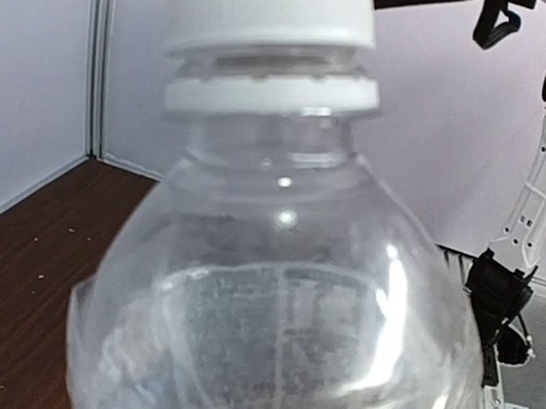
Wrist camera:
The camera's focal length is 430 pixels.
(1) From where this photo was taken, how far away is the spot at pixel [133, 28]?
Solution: 74.9 centimeters.
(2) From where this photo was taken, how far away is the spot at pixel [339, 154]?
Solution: 6.8 centimeters.
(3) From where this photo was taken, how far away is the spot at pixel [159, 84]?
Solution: 78.4 centimeters.
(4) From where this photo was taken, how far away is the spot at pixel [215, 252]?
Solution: 6.1 centimeters.
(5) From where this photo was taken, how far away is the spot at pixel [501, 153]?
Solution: 67.3 centimeters.
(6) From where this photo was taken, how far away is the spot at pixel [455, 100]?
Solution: 65.9 centimeters.
